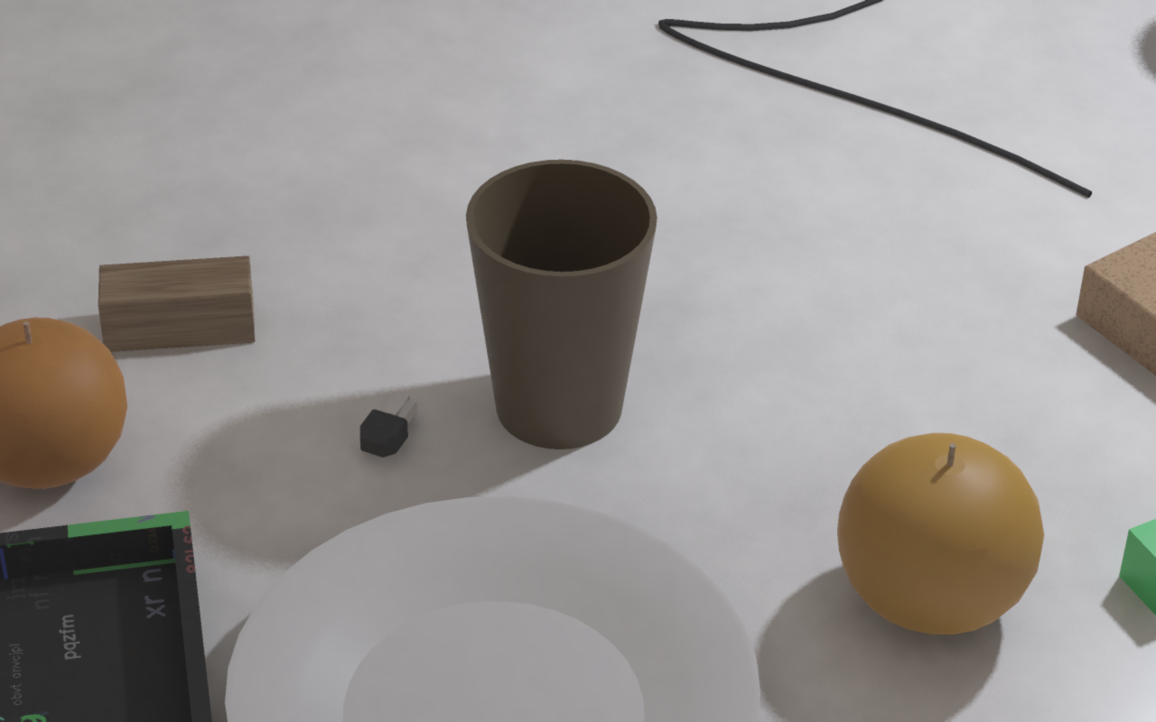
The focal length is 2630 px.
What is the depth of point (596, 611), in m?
1.071
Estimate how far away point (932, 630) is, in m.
1.047
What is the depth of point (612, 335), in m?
1.112
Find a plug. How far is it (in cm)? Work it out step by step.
Pixel: (387, 426)
Edges: (371, 411), (407, 438)
Span in the image = sqrt((407 - 371)**2 + (438 - 411)**2) = 45 px
Real span ~ 2.0 cm
Depth = focal length * real span / span in the image = 2630 * 2.0 / 45 = 116.9 cm
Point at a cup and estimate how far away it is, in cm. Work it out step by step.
Pixel: (560, 316)
Edges: (520, 439), (572, 160)
Span in the image = sqrt((572 - 520)**2 + (439 - 160)**2) = 284 px
Real span ~ 12.5 cm
Depth = focal length * real span / span in the image = 2630 * 12.5 / 284 = 115.8 cm
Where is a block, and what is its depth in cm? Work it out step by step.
Pixel: (176, 303)
Edges: (98, 308), (253, 299)
Span in the image = sqrt((253 - 98)**2 + (308 - 299)**2) = 155 px
Real span ~ 6.9 cm
Depth = focal length * real span / span in the image = 2630 * 6.9 / 155 = 117.1 cm
